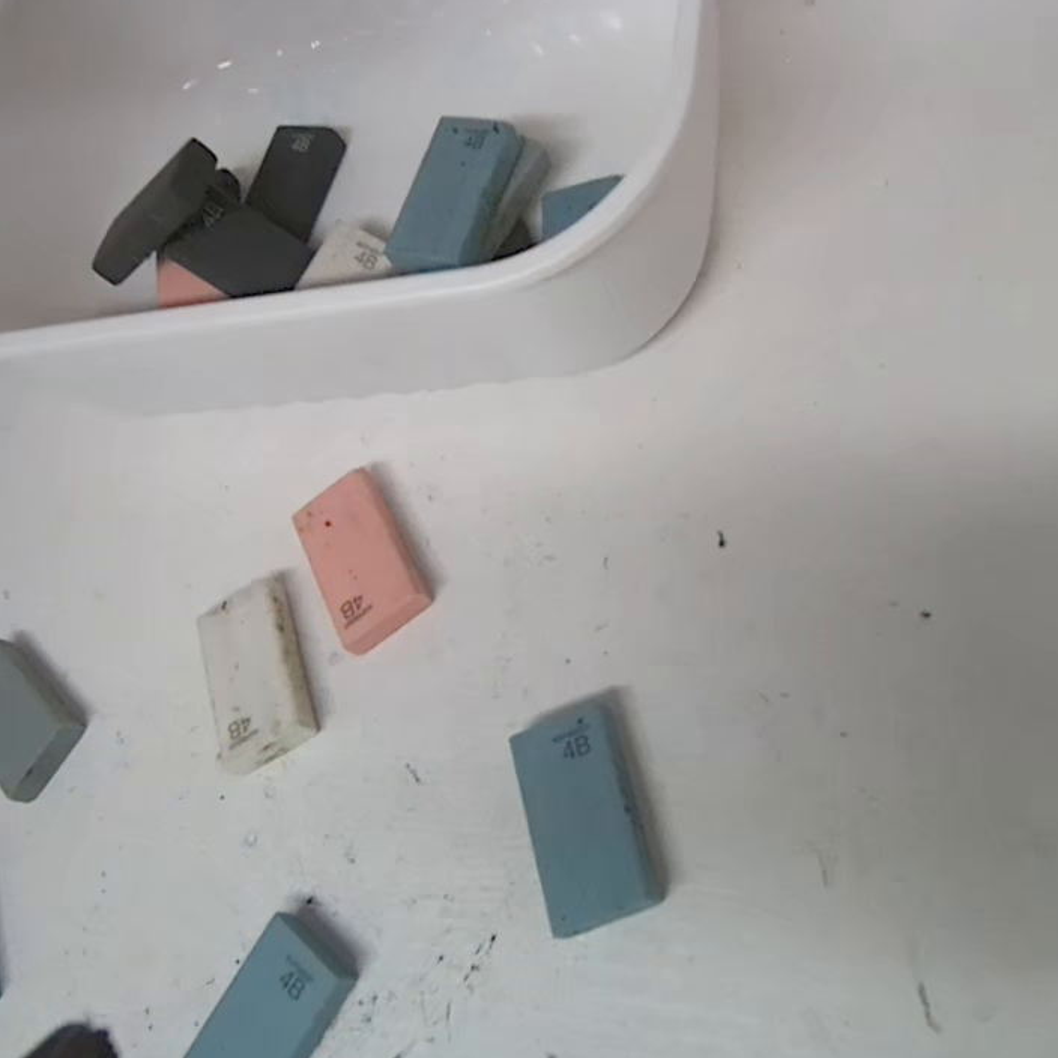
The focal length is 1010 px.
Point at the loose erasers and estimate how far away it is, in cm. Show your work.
Location: (586, 821)
Edges: (527, 828), (644, 801)
Apparent size = sqrt((644 - 527)**2 + (828 - 801)**2) = 120 px
Physical size ~ 2.8 cm
Distance from the camera = focal length * physical size / apparent size = 1010 * 2.8 / 120 = 23.6 cm
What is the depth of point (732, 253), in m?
0.285
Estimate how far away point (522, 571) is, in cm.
27.2
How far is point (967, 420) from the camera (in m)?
0.246
